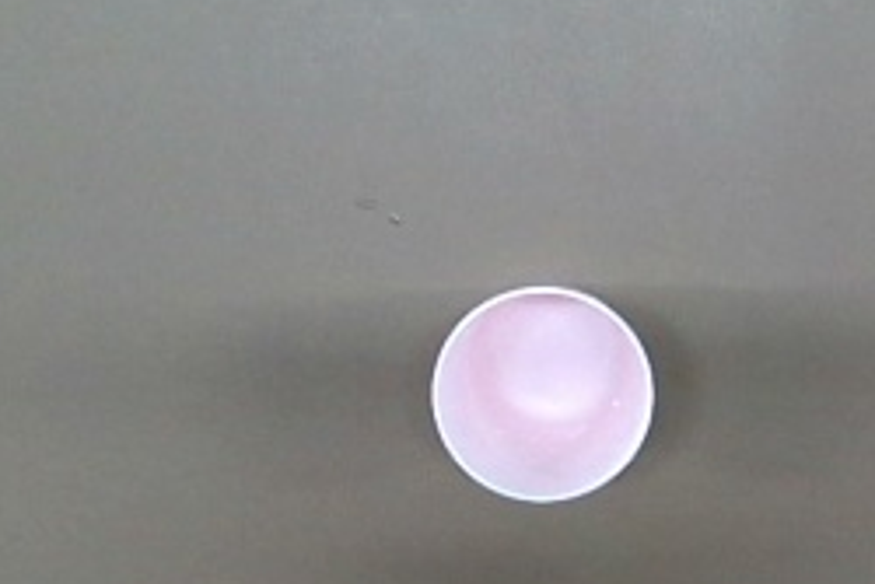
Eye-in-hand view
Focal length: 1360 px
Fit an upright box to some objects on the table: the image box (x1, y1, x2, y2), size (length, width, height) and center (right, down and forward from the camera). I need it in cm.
pink cup: [430, 287, 654, 504], [8.2, 7.5, 4.1], [4.2, 3.8, 53.1] cm

